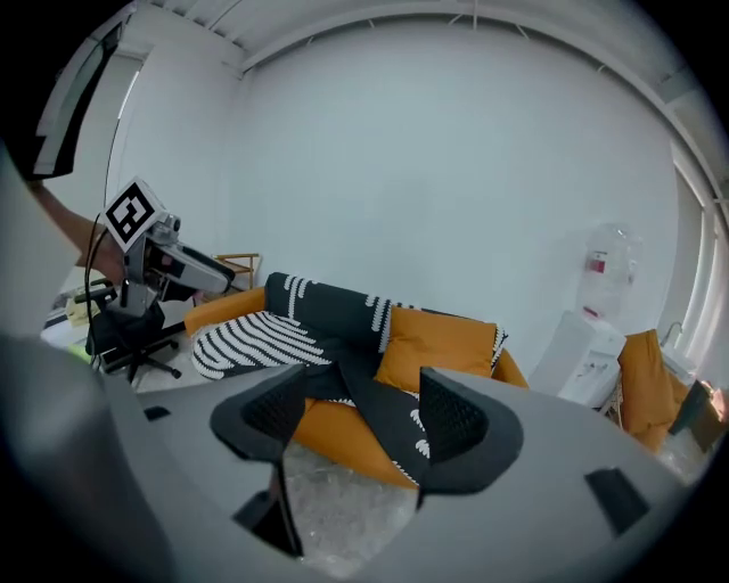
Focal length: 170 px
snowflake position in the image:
Not in frame
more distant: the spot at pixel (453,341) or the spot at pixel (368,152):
The spot at pixel (368,152)
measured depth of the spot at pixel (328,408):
54cm
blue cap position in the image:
No blue cap in this image
